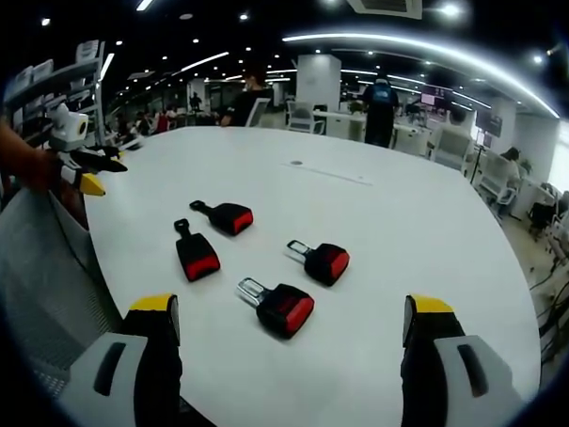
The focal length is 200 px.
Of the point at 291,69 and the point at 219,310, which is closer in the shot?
the point at 219,310

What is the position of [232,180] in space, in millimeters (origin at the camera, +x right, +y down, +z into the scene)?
(-143, -93, 535)

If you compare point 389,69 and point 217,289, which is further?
point 389,69

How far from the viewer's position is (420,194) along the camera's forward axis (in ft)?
1.62

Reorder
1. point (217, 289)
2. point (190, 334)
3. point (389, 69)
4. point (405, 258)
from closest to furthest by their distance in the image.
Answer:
1. point (190, 334)
2. point (217, 289)
3. point (405, 258)
4. point (389, 69)

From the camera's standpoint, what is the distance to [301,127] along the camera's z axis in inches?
115.87

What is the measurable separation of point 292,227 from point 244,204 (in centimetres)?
12.6

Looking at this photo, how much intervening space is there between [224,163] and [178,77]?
6308 millimetres

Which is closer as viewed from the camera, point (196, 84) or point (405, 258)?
point (405, 258)

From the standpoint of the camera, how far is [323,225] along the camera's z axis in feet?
1.17

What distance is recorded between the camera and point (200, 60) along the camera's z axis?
13.931 feet

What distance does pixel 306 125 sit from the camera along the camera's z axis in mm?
2911

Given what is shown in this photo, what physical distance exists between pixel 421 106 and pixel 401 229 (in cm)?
376.0

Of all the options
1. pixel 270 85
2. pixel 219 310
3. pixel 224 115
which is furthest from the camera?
pixel 270 85

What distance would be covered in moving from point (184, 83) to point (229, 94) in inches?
60.58

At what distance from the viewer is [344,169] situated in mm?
628

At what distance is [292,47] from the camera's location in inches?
159.08

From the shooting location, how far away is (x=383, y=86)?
7.250ft

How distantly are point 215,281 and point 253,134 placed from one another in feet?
3.71

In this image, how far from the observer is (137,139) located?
98.8 cm

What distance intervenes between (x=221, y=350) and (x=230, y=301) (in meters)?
0.07

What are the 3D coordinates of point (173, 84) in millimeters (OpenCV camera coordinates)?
(-3442, -3993, 4483)

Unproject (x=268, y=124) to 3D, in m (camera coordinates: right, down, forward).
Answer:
(-0.388, -2.152, 4.481)
